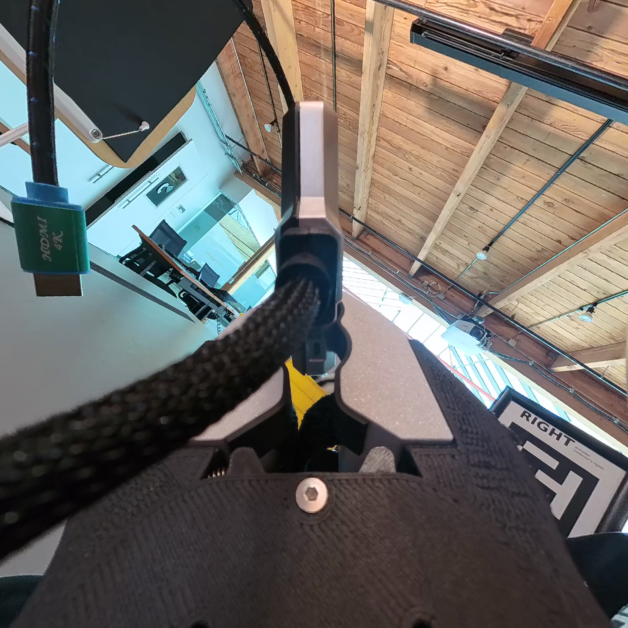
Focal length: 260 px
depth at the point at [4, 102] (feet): 9.6
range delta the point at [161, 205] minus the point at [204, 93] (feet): 2.9
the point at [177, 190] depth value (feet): 16.3
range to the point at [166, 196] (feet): 15.9
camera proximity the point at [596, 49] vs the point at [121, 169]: point at [596, 49]
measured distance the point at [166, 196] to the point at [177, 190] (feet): 0.8
